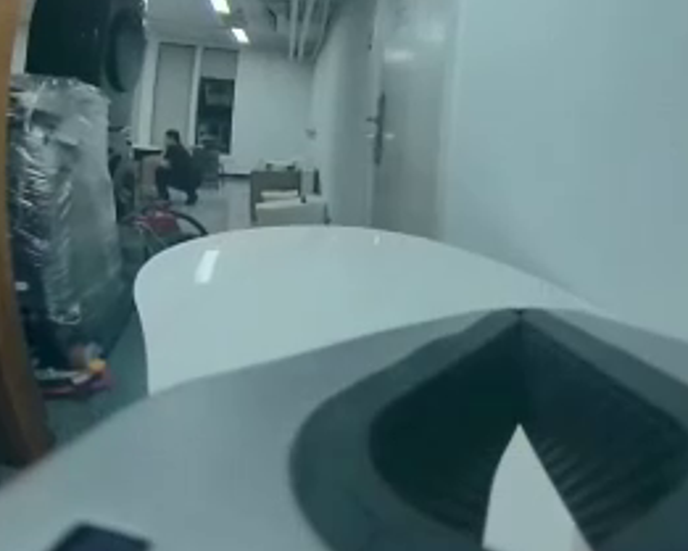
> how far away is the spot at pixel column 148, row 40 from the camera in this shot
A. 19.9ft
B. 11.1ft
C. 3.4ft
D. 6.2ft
B. 11.1ft
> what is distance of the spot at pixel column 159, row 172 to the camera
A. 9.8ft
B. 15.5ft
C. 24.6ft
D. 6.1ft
B. 15.5ft
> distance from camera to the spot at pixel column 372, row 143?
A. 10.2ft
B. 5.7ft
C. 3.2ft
B. 5.7ft
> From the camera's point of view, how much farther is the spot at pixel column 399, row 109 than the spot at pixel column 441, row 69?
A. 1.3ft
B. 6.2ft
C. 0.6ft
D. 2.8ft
A. 1.3ft
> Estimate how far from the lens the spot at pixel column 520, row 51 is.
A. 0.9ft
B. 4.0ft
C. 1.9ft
C. 1.9ft
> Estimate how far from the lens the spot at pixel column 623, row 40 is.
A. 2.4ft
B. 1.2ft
B. 1.2ft
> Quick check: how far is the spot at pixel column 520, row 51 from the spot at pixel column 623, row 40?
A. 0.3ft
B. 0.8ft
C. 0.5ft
B. 0.8ft
